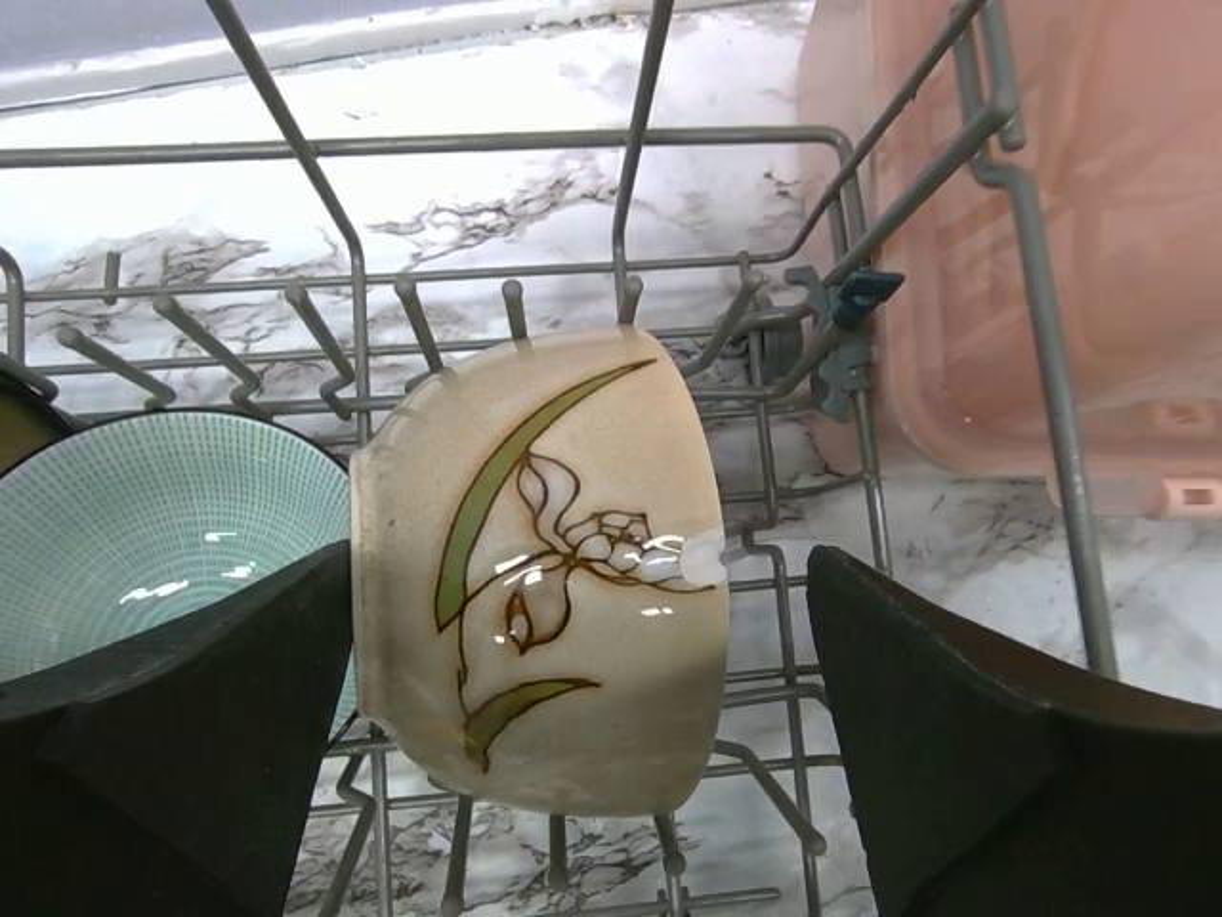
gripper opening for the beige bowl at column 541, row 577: 6.7cm
